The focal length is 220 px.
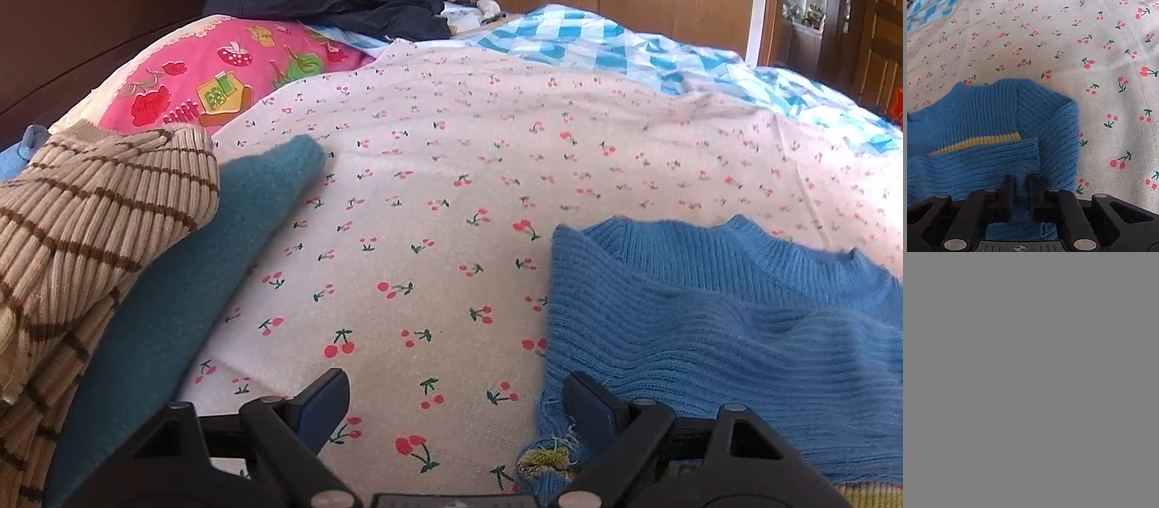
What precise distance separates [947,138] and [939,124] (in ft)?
0.091

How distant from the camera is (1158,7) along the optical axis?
0.213 meters

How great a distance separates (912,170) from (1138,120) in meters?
0.202

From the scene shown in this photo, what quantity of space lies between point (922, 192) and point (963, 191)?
0.042 meters

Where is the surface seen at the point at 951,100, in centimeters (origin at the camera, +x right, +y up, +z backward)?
(-9.7, 3.0, -25.1)

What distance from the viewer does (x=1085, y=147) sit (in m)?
0.180

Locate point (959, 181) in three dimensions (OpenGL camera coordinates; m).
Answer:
(-0.056, -0.042, -0.159)

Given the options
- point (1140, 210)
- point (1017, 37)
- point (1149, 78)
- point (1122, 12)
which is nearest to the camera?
point (1140, 210)

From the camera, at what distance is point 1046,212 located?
0.089 m

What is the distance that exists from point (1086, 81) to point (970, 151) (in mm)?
129

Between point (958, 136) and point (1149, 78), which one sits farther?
point (958, 136)

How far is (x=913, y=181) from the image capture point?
0.555 ft

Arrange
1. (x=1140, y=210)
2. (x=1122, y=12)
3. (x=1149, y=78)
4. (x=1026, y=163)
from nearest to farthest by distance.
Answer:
(x=1140, y=210) → (x=1026, y=163) → (x=1149, y=78) → (x=1122, y=12)

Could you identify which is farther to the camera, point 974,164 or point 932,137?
point 932,137

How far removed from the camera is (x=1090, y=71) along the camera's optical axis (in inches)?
8.54

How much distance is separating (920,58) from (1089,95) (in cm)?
35.6

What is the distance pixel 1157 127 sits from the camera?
157 mm

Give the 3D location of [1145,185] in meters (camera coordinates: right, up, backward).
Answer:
(0.083, -0.043, -0.144)

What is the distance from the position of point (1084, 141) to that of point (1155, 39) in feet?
0.422

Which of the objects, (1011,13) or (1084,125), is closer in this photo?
(1084,125)

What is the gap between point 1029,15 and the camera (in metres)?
0.312

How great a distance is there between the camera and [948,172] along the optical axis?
0.536ft

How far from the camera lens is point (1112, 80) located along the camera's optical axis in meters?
0.201
